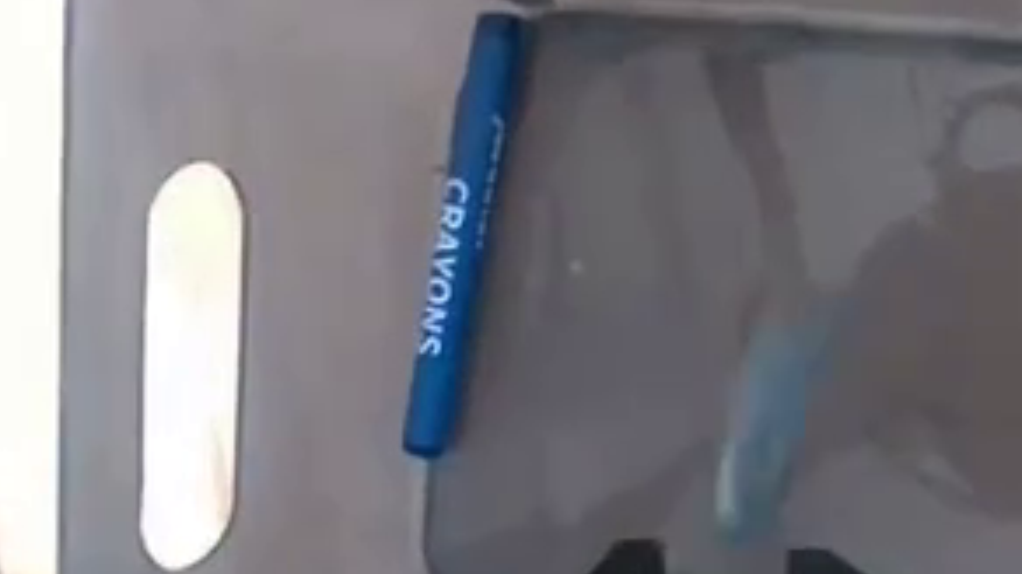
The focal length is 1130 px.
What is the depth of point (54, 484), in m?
0.246
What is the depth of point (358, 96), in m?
0.207
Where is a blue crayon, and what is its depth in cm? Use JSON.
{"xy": [502, 33], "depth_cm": 19.0}
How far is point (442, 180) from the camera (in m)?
0.204
